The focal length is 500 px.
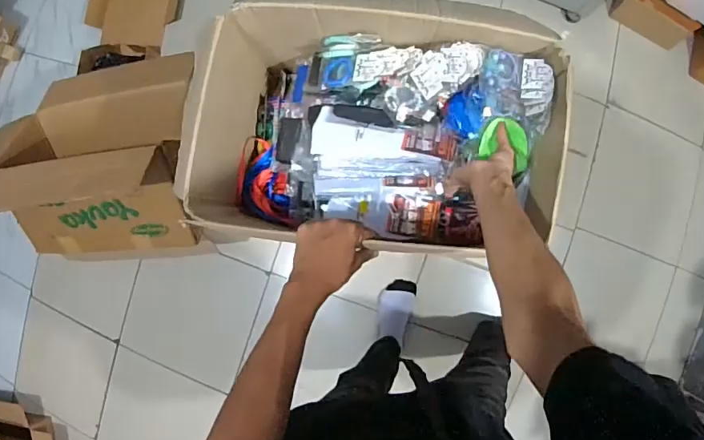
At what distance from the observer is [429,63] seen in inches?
26.67

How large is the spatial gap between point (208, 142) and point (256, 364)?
0.321m

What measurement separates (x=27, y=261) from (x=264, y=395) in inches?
55.91

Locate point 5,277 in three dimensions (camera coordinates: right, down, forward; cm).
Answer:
(-121.1, 21.3, 141.3)

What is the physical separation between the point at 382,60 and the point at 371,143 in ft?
0.409

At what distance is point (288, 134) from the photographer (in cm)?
80.5

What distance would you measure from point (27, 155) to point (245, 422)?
0.877 m

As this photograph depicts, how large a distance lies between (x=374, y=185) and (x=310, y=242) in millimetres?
215

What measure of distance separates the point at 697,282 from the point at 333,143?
1343 mm

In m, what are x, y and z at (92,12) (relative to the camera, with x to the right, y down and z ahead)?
(-0.879, -0.708, 1.406)

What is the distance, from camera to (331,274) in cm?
54.2

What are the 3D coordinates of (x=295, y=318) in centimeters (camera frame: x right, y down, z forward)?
(-5.8, 10.1, 49.8)

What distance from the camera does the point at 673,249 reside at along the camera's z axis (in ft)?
4.325

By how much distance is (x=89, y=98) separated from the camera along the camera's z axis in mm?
1063

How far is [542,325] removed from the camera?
38.4 centimetres

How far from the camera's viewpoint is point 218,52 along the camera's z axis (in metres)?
0.615

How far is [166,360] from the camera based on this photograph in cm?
140.9

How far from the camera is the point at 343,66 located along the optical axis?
0.719 metres
